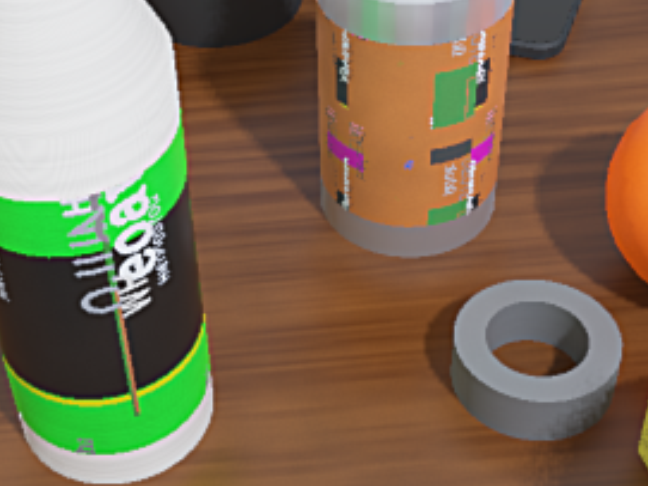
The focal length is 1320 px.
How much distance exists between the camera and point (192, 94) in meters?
0.551

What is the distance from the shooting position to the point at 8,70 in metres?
0.307

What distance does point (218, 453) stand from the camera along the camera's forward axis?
16.45 inches

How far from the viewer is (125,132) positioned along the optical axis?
0.322 m

